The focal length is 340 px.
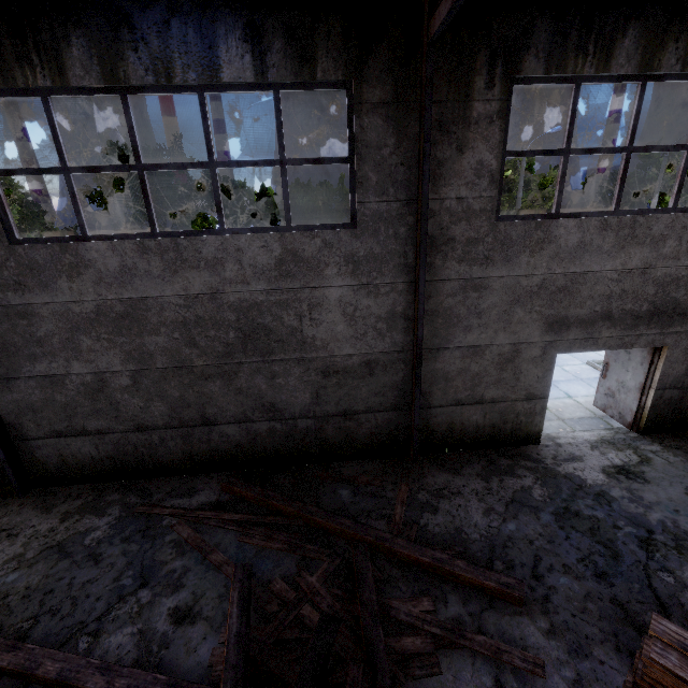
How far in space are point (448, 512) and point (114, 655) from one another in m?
5.16

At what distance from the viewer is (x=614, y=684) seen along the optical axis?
385 cm

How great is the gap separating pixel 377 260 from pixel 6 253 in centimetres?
605

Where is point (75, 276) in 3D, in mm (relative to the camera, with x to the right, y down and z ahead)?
(-4486, -1124, 5754)

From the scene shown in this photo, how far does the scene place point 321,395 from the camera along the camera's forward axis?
6891 mm

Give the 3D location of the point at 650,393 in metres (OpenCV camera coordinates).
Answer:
(6.76, 1.10, 7.58)

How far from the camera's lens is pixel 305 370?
6676mm

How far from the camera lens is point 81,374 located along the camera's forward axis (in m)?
6.35

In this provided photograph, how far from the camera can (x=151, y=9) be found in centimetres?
464

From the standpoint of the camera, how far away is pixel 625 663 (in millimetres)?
4016

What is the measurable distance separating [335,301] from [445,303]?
2052 millimetres

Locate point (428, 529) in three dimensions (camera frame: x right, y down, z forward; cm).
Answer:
(143, 314, 582)

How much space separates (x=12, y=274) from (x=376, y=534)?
731 centimetres

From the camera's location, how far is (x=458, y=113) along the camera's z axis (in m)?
5.36

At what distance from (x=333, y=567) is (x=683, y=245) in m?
8.36

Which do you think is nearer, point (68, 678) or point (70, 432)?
point (68, 678)

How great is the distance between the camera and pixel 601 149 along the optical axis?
5762 millimetres

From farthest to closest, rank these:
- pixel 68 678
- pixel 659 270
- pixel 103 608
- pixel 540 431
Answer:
pixel 540 431 > pixel 659 270 > pixel 103 608 > pixel 68 678

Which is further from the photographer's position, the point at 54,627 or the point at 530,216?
the point at 530,216

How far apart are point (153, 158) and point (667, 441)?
29765mm

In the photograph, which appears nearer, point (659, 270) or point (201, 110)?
point (201, 110)

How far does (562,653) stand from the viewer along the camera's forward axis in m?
4.14

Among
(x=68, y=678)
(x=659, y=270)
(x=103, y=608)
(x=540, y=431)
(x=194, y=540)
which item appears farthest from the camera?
(x=540, y=431)
